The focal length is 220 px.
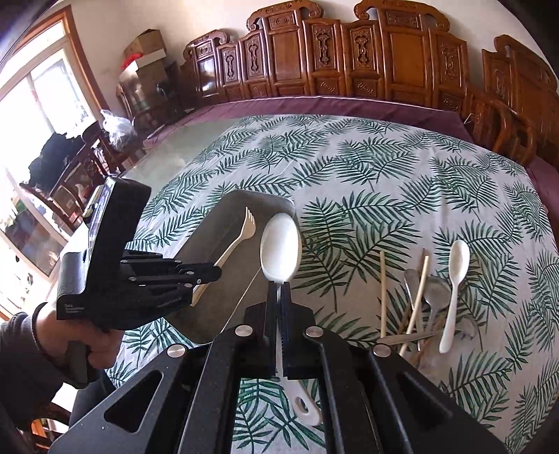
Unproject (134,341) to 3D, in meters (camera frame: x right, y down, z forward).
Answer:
(-0.221, 0.162, 0.247)

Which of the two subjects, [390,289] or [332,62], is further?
[332,62]

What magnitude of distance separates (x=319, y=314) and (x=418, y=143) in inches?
17.84

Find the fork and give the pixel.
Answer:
(241,237)

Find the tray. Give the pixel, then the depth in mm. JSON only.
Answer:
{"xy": [210, 307], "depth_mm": 257}

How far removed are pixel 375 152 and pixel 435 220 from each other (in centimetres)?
20.7

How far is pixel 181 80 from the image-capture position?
1419mm

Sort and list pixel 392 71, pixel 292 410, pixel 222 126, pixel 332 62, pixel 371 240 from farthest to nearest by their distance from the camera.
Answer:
pixel 332 62, pixel 392 71, pixel 222 126, pixel 371 240, pixel 292 410

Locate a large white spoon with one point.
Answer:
[280, 251]

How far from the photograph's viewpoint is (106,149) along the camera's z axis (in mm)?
1224

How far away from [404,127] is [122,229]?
61.2cm

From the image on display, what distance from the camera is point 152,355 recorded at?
0.230 meters

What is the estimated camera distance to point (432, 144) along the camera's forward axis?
1.262ft

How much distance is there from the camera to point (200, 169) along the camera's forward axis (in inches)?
19.95

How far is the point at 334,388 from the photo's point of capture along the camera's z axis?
0.165ft

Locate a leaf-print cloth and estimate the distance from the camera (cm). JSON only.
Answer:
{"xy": [384, 195], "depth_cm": 31.8}

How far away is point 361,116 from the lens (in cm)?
74.9

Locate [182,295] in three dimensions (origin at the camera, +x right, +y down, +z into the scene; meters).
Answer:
(-0.079, 0.050, 0.161)

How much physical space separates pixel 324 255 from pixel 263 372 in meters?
0.222

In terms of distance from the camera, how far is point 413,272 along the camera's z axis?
0.228 metres

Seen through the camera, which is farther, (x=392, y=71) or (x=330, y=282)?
(x=392, y=71)

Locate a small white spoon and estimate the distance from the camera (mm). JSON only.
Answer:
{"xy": [454, 293], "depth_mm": 187}
